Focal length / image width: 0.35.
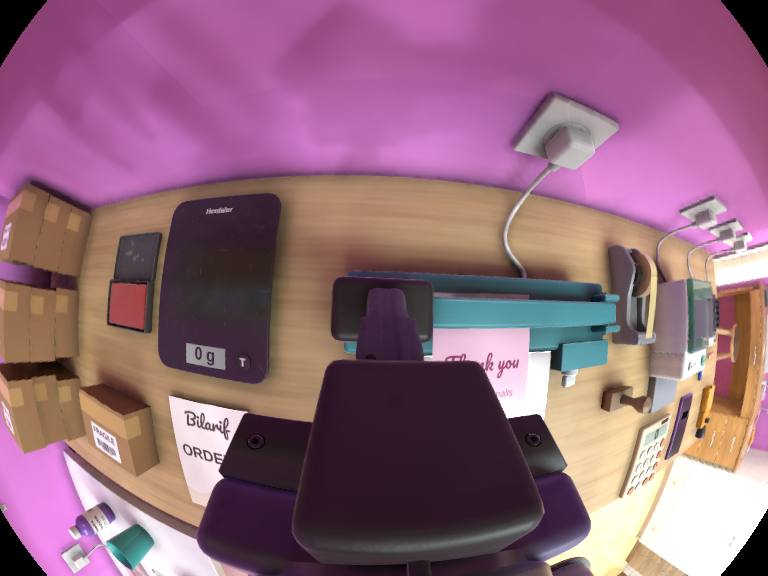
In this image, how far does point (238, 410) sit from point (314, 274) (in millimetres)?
187

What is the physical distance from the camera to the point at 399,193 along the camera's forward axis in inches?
12.01

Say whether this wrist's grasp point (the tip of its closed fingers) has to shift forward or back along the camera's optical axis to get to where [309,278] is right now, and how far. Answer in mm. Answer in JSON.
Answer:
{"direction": "forward", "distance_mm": 120}

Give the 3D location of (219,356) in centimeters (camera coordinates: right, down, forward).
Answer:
(-18.6, 7.7, 25.6)

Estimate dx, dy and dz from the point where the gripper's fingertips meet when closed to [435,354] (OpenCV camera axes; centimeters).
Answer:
(4.5, 5.1, 6.0)

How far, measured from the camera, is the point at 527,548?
2.7 centimetres

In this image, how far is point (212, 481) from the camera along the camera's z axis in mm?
242

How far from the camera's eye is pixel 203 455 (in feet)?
0.810

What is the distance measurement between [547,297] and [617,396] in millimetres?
231

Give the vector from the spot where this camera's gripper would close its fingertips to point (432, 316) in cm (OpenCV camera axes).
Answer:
(3.2, 1.1, 1.0)

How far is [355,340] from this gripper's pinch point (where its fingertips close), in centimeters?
3.3

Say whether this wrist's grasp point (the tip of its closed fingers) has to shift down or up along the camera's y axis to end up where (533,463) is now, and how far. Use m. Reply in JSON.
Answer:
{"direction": "down", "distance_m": 0.033}

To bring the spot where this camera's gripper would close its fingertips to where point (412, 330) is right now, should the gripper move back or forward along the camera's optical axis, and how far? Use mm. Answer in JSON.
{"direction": "back", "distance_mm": 48}

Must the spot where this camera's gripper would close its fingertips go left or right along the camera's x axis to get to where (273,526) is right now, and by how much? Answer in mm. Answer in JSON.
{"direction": "left", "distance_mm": 21}

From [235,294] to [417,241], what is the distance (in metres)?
0.214

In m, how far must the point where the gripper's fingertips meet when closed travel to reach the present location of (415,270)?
0.133

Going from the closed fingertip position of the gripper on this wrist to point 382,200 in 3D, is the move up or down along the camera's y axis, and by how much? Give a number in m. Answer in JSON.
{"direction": "up", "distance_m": 0.111}

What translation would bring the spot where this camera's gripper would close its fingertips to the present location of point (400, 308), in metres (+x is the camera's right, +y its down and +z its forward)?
(0.008, 0.003, -0.029)

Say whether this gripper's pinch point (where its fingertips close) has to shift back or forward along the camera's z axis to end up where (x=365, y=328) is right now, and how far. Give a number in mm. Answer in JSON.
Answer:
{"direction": "back", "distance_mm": 49}

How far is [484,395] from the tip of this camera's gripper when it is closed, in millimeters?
129
